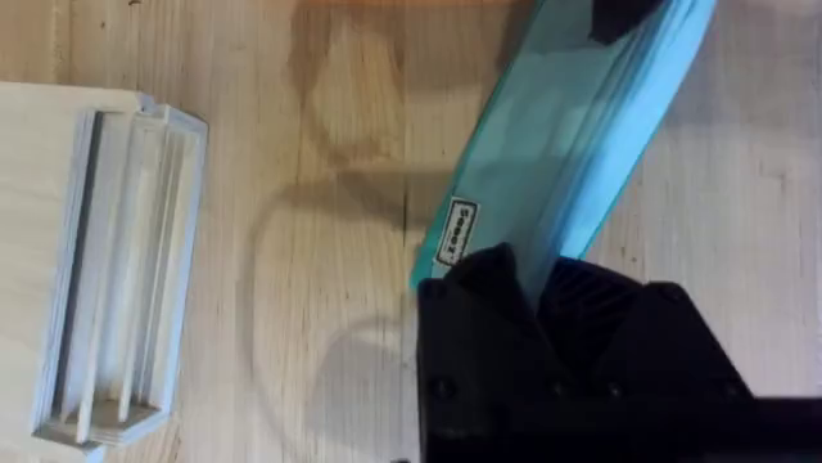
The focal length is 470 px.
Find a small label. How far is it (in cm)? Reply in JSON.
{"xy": [464, 211], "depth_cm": 22.5}
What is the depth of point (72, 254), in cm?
24.1
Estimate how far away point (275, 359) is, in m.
0.284
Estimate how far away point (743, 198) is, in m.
0.264
